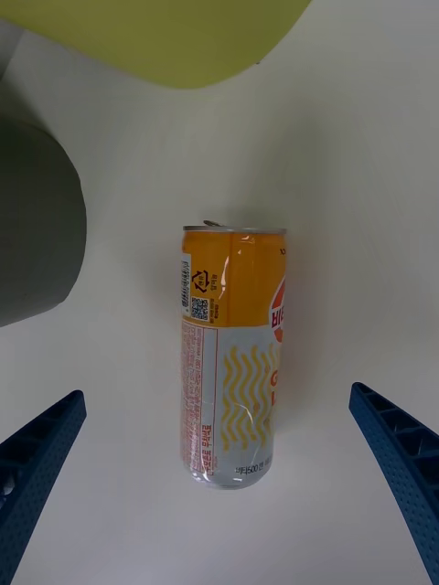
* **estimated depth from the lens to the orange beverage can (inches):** 6.3
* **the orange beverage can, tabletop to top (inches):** 2.1
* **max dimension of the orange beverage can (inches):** 5.1
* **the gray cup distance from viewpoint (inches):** 9.2
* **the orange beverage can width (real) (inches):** 1.9
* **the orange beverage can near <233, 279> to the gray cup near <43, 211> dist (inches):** 5.9
